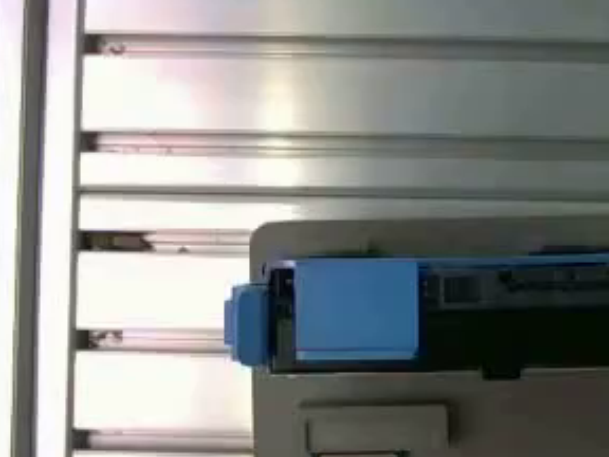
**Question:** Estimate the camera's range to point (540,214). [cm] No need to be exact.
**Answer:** 33 cm

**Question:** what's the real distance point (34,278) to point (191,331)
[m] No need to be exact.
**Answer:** 0.07 m

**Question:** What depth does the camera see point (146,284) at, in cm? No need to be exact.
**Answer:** 35 cm

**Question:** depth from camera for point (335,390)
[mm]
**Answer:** 327 mm

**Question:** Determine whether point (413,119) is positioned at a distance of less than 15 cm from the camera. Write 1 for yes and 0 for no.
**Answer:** 0

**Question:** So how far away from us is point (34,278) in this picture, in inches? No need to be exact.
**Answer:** 14 in

